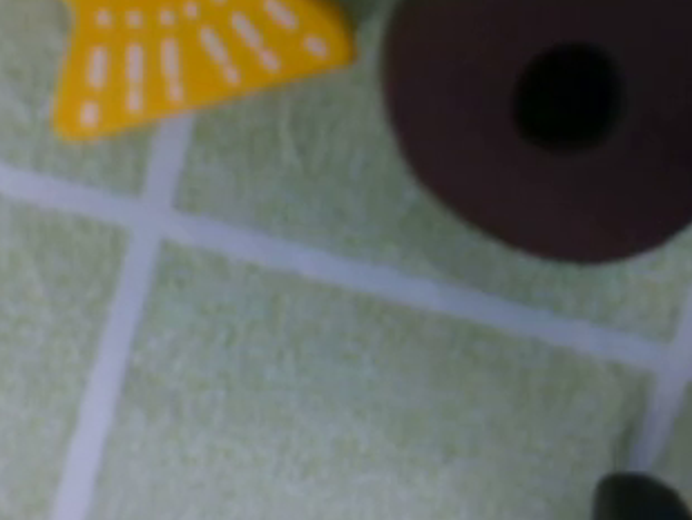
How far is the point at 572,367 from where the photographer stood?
13.2cm

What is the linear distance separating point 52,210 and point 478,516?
2.10 inches

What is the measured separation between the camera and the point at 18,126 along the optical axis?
0.121 meters

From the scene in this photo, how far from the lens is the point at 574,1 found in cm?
10.6

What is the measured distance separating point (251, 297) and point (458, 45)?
0.036 meters

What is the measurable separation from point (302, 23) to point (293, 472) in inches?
2.01

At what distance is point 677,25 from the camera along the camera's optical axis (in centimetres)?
10.7

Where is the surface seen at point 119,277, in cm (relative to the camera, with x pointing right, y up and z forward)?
(-2.2, -0.2, 12.9)

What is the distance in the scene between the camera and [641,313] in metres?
0.130

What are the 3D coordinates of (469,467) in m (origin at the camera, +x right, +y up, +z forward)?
(0.013, -0.021, 0.138)

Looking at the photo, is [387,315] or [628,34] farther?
[387,315]

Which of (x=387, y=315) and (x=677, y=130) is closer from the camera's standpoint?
(x=677, y=130)

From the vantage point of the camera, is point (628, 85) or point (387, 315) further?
point (387, 315)

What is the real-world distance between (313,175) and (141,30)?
0.081ft

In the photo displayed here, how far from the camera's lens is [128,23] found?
0.347ft

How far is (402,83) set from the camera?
4.28 inches

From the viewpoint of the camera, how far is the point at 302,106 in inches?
4.74

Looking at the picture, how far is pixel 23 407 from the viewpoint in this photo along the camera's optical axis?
134mm

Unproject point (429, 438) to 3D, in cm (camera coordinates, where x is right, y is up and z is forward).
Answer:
(0.8, -1.8, 13.7)
